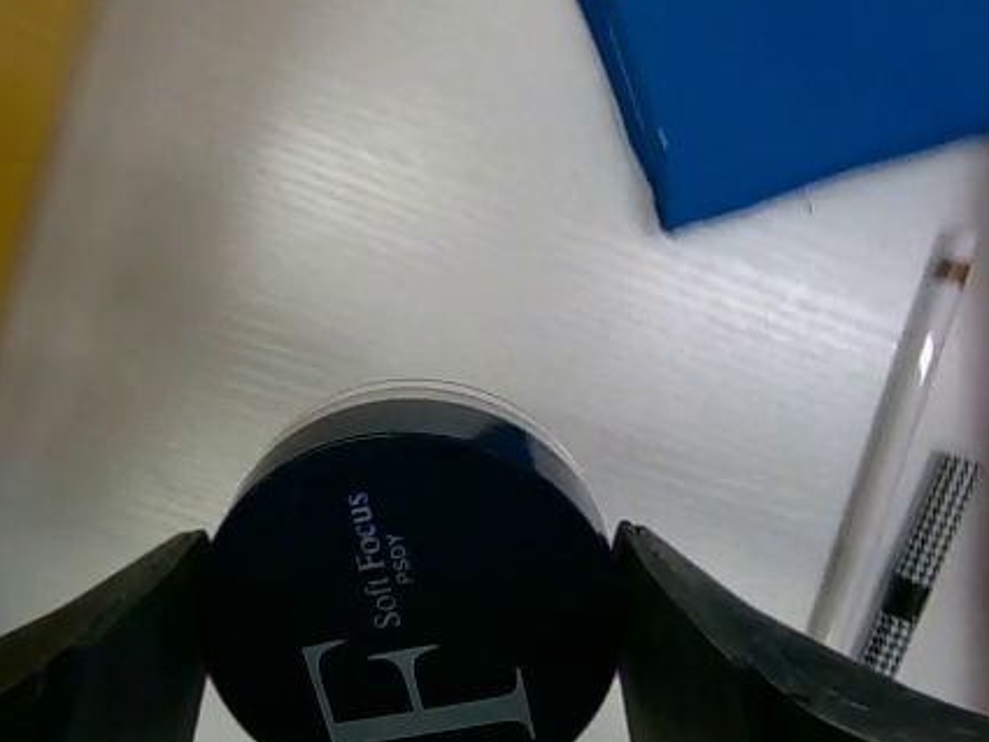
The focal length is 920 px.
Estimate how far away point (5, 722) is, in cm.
7.7
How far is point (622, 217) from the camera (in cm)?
23.5
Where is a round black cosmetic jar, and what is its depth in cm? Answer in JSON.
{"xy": [408, 622], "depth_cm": 13.4}
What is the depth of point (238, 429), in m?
0.246
